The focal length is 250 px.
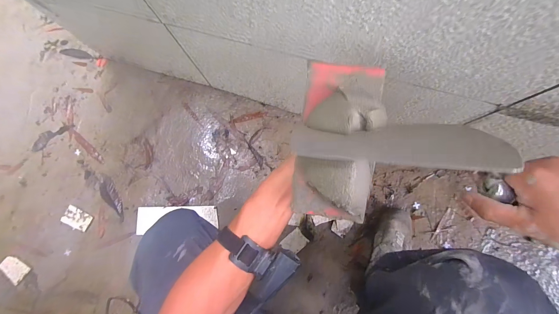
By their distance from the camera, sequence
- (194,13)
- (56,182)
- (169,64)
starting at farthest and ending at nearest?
(56,182)
(169,64)
(194,13)

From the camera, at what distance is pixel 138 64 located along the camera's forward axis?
0.739m

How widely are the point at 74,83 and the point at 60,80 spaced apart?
6.7 centimetres

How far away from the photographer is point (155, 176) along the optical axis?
0.744 metres

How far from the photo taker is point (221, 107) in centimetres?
75.5

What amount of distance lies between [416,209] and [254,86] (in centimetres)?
57.5

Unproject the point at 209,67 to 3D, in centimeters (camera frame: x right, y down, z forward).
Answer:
(-17.0, -22.0, 60.9)

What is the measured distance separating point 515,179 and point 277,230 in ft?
0.860

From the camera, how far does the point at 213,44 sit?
0.489 metres

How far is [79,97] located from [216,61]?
1.897 ft

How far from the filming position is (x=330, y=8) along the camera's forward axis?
30.5 cm

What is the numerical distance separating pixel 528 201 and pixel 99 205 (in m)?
0.951

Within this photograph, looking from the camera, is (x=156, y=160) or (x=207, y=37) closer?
(x=207, y=37)

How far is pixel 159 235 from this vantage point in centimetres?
43.1

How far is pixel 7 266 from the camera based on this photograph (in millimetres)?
713

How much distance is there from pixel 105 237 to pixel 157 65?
532 millimetres

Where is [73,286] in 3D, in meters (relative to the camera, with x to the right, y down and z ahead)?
(-0.603, 0.379, 0.729)

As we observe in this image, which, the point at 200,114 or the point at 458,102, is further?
the point at 200,114

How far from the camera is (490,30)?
27.2 cm

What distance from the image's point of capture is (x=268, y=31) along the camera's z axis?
39.1cm

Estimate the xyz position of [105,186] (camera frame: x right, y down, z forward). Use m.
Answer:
(-0.539, 0.090, 0.770)

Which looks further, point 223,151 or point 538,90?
point 223,151

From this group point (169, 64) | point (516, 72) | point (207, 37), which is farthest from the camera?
point (169, 64)
